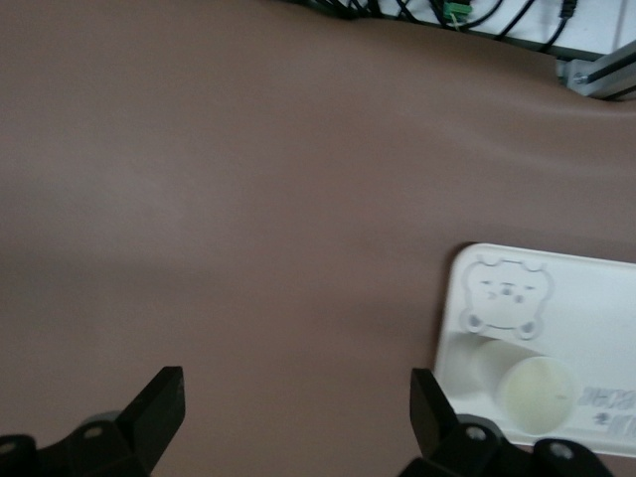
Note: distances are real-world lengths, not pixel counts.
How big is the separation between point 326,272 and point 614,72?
1.167ft

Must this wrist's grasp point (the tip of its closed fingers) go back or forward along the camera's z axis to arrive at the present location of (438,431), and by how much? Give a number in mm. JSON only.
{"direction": "back", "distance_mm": 50}

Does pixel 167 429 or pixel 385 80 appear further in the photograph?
pixel 385 80

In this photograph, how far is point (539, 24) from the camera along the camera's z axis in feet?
1.374

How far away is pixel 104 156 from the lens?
40.8 centimetres

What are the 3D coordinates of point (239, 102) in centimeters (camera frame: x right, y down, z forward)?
(-8.7, -15.0, 41.1)

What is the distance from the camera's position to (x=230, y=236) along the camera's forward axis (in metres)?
0.419

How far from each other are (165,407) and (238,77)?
0.364 meters

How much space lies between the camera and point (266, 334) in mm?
427

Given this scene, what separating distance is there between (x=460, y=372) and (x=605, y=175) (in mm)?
277

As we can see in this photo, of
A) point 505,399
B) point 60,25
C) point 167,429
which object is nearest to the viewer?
point 167,429

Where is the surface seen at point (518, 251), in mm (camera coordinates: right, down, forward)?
(221, 10, 429)

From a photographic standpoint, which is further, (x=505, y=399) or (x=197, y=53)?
(x=197, y=53)

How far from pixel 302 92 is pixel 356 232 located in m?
0.161

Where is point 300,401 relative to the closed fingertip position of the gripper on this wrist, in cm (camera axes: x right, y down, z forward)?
(-1.3, 11.7, 26.9)

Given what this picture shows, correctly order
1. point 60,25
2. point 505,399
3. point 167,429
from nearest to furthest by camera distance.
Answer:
1. point 167,429
2. point 505,399
3. point 60,25

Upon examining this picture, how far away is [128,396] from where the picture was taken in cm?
42.4

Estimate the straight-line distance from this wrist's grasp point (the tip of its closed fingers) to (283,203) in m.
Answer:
0.277

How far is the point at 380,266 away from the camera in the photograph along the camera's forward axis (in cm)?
42.8

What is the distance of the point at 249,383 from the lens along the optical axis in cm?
42.9

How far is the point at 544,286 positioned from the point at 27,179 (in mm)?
578

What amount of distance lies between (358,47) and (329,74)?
43 mm

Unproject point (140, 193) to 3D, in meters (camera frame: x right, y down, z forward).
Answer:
(-0.194, -0.053, 0.412)

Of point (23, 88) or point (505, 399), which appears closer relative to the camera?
point (505, 399)

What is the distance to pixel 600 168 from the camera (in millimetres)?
432

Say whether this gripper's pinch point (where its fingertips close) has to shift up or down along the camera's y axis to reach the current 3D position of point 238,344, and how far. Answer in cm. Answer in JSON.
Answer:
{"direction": "down", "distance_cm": 5.0}

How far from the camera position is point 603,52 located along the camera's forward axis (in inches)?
16.63
